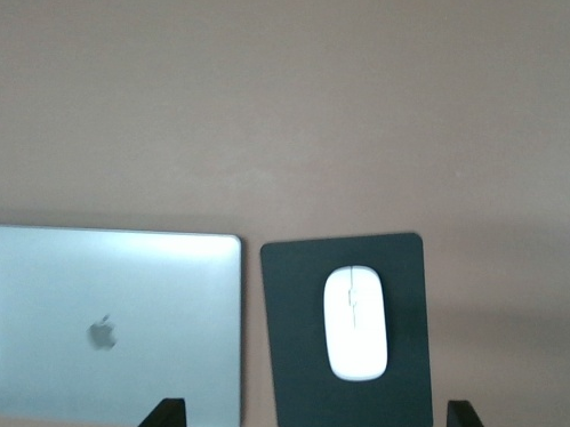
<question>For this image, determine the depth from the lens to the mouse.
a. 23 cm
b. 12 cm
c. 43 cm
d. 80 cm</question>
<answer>c</answer>
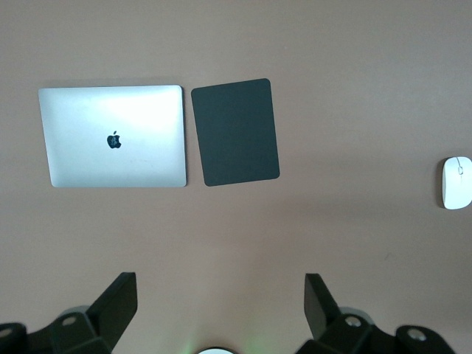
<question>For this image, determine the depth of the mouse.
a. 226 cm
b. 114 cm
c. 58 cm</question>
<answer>c</answer>
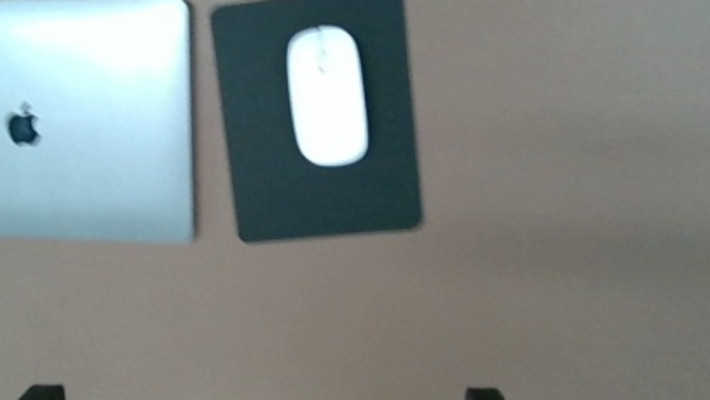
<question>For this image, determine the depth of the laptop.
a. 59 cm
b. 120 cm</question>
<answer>a</answer>
